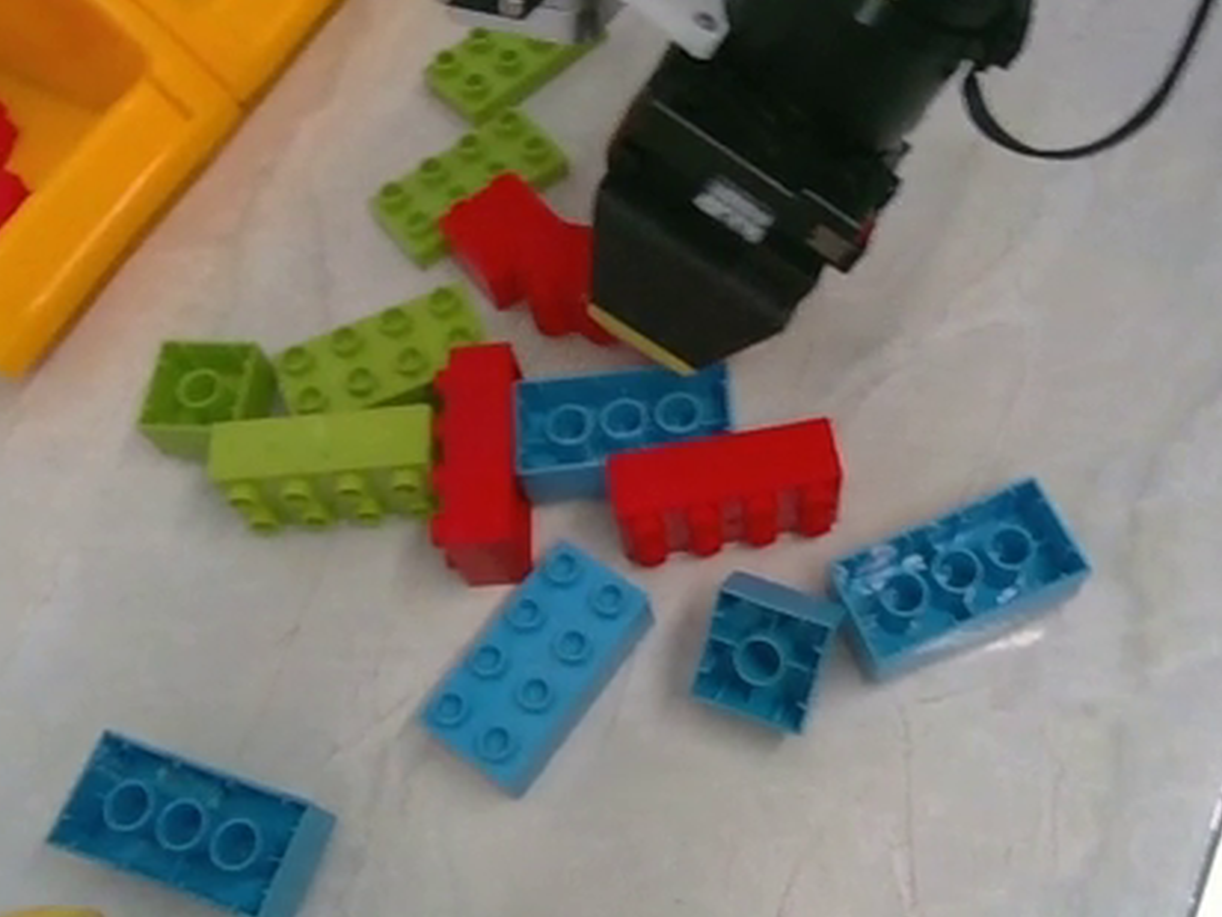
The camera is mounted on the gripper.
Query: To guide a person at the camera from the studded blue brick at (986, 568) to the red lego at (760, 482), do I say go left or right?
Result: left
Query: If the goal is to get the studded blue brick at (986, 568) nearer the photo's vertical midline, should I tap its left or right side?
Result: right
